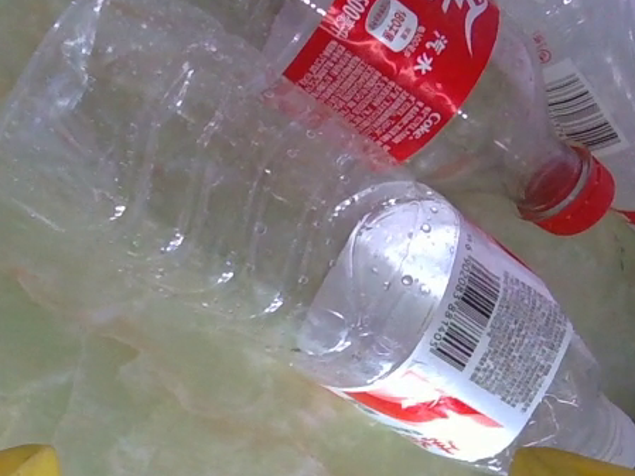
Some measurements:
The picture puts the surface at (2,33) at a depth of 15 cm.
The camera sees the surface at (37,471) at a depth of 8 cm.
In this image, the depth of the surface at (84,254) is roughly 16 cm.
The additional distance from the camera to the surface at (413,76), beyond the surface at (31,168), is 4 cm.
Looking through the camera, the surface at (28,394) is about 15 cm away.
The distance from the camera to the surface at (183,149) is 12 cm.
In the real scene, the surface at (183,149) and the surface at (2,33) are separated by 8 cm, point to point.
